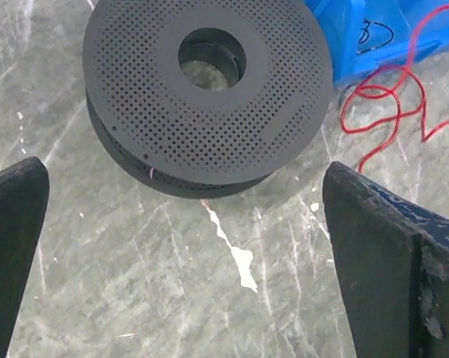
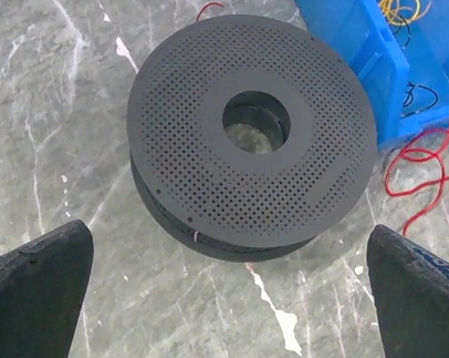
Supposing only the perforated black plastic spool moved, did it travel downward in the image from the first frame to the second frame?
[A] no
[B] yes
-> B
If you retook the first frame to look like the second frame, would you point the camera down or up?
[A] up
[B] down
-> A
